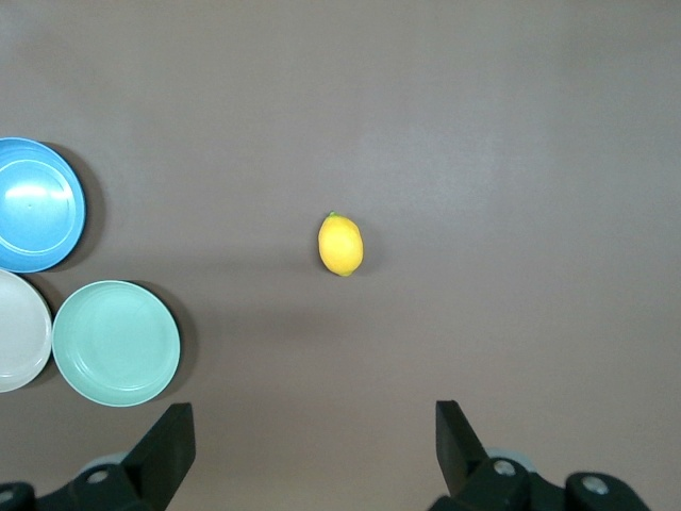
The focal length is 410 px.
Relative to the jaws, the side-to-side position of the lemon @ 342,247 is 1.3cm right.
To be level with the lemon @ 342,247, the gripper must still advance 39.7cm.
